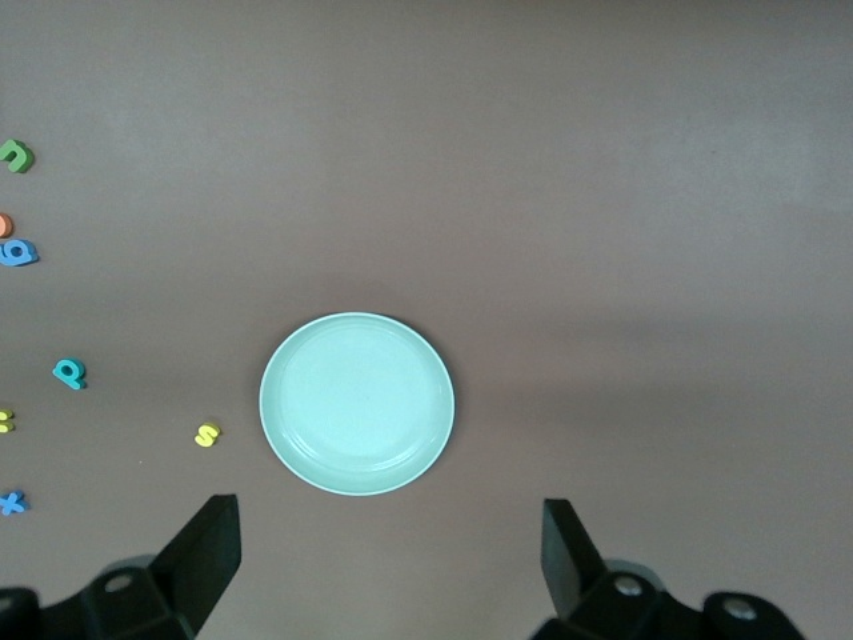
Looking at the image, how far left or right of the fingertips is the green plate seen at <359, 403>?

That's 6.0 centimetres left.

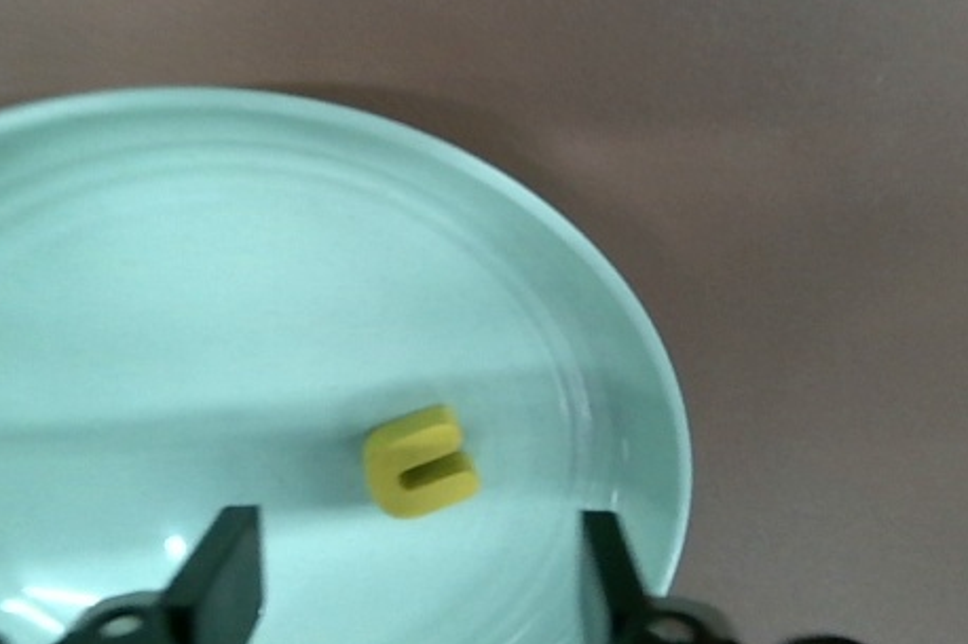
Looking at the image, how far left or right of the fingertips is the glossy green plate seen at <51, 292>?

That's 7.3 centimetres left.

